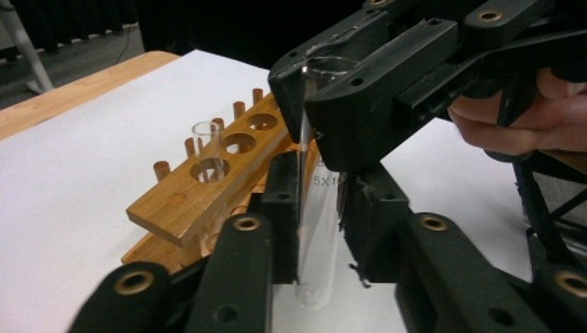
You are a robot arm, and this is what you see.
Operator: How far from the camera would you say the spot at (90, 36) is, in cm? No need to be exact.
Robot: 203 cm
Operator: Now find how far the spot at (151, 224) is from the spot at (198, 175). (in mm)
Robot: 39 mm
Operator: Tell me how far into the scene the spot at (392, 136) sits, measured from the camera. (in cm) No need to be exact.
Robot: 8 cm
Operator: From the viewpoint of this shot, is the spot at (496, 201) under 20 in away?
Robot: Yes
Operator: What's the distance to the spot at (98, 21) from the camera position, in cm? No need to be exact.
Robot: 202 cm
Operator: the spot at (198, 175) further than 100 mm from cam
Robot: Yes
